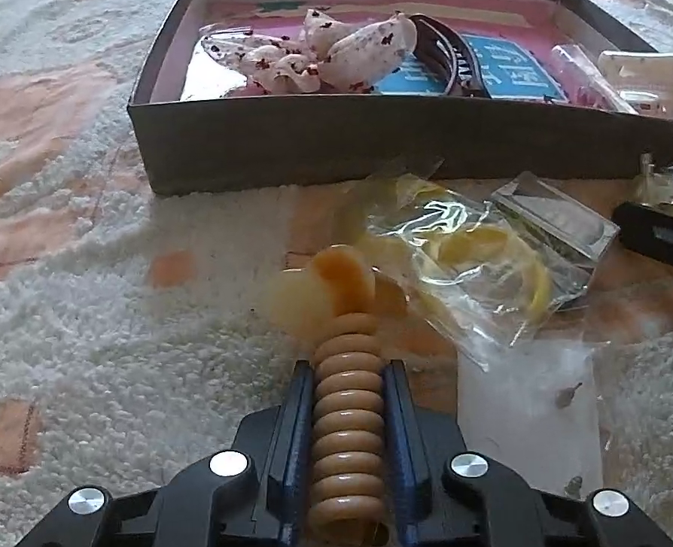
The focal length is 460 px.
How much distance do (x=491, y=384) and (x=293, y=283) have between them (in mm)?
58

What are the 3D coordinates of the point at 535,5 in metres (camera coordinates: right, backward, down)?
(0.169, -0.322, -0.228)

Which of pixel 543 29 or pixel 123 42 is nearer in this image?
pixel 123 42

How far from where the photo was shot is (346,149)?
6.38 inches

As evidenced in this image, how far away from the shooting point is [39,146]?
191 millimetres

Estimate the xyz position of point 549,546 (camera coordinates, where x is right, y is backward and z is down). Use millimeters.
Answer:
(34, -61, 45)

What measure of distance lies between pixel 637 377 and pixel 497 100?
106mm

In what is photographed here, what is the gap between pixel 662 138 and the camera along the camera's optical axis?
170 mm

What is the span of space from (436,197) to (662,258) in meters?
0.086

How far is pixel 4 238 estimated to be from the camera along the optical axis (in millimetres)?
150

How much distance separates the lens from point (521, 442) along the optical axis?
0.102 m

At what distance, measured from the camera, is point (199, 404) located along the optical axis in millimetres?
113

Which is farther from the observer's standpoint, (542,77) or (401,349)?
(542,77)

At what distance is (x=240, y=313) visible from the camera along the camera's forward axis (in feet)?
0.435

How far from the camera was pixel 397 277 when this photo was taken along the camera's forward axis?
0.125 m

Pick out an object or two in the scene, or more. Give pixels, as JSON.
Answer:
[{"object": "ribbed tan bracelet", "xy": [348, 427]}]

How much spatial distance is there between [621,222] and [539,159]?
4.3cm

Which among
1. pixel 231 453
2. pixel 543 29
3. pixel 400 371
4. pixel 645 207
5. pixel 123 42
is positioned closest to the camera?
pixel 231 453
